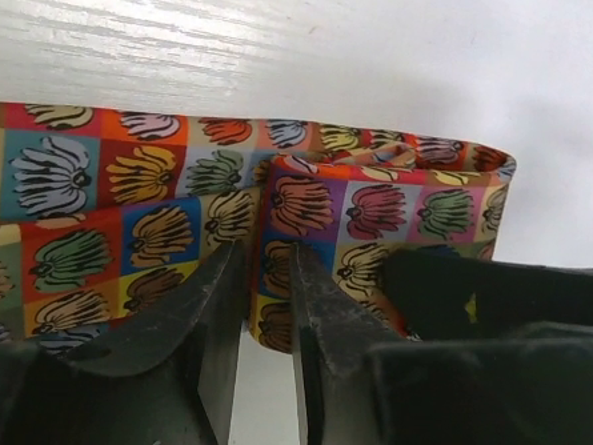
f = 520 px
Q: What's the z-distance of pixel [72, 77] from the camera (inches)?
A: Along the camera's viewing axis, pixel [72, 77] is 4.7 in out.
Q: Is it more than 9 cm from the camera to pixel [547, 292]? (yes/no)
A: yes
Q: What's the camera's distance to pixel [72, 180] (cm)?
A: Measured from the camera, pixel [72, 180] is 11.9 cm away.
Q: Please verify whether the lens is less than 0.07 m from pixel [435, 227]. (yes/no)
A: no
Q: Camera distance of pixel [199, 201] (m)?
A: Seen from the camera, pixel [199, 201] lies at a depth of 0.139 m.
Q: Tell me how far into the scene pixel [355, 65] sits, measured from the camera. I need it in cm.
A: The estimated depth of pixel [355, 65] from the camera is 17.6 cm.
